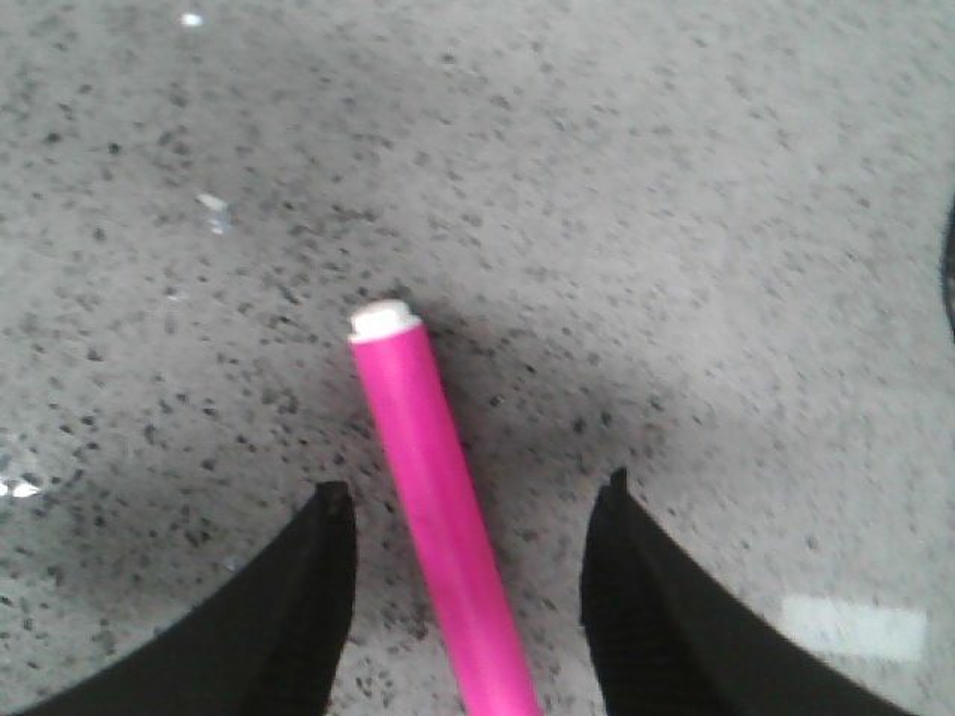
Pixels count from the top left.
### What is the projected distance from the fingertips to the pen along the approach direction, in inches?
1.4

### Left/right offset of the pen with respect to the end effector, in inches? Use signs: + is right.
-0.3

